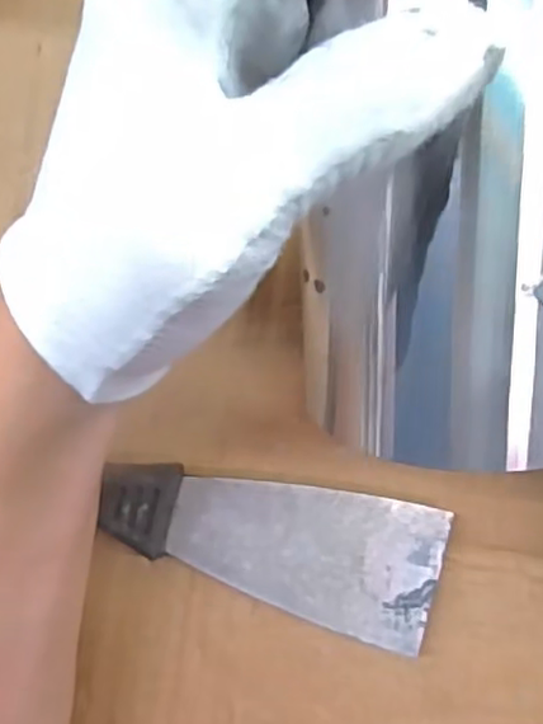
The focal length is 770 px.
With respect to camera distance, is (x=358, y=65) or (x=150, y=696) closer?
(x=358, y=65)

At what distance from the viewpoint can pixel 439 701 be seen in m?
0.267

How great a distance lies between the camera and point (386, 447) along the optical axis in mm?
206

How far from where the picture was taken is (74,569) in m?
0.211

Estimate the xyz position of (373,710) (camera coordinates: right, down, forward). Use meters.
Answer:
(0.035, 0.120, 0.267)

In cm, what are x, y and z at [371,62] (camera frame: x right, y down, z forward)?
(1.7, -5.2, 13.5)

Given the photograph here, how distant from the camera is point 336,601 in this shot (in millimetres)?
260

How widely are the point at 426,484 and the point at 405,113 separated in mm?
164

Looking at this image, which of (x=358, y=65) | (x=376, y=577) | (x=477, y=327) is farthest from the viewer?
(x=376, y=577)

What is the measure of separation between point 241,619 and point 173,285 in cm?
16.6

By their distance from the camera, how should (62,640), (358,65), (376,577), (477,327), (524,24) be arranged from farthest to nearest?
(376,577), (62,640), (477,327), (524,24), (358,65)

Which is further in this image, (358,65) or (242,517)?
(242,517)

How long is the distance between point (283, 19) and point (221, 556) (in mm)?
173

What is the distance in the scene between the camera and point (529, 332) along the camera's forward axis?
0.191 m

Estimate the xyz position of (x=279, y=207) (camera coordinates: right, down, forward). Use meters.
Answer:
(0.001, -0.027, 0.133)

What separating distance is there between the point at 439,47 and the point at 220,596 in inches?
7.72

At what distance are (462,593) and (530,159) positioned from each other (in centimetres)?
15.7

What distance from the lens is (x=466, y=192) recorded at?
0.181 metres

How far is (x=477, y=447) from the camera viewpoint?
20.0 cm

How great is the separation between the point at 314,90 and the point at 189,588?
0.187 meters

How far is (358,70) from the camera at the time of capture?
0.134 metres

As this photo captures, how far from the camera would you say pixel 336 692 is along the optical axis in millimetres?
267

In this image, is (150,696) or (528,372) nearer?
(528,372)
